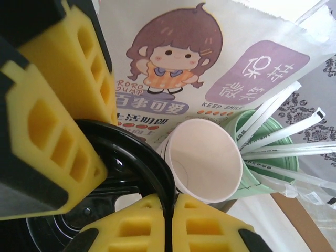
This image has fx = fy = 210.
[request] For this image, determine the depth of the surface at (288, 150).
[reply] Maybe 273 millimetres.
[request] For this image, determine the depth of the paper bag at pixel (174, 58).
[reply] Maybe 167 millimetres.
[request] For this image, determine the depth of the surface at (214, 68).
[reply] Maybe 183 millimetres.
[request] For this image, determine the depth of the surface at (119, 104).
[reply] Maybe 218 millimetres.
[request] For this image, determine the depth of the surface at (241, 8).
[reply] Maybe 133 millimetres.
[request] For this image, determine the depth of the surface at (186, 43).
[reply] Maybe 154 millimetres.
